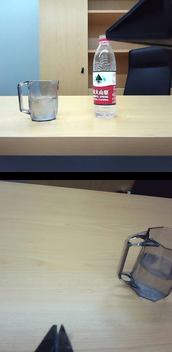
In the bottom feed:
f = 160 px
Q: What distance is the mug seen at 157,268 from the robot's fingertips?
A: 20.2 cm.
